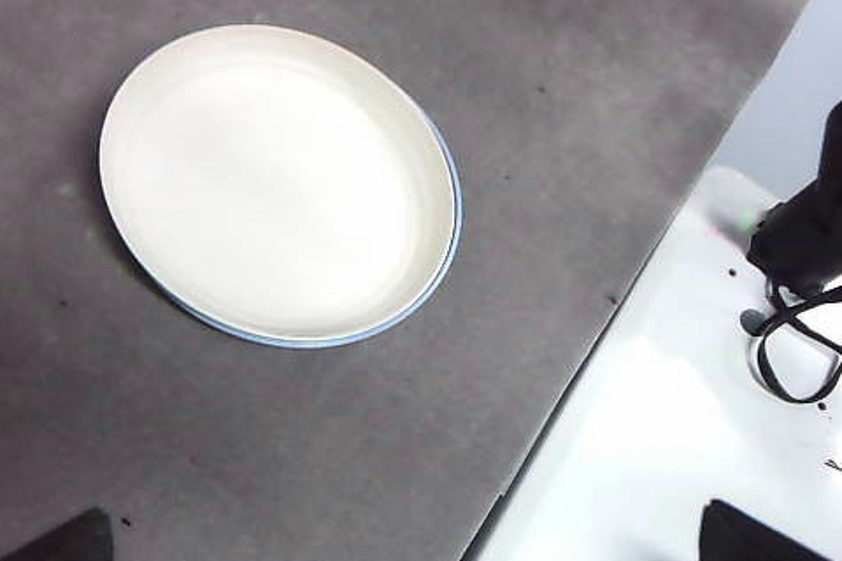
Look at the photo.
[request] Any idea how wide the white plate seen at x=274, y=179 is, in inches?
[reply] 8.5 in
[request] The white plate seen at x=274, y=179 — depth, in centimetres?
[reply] 48.3 cm
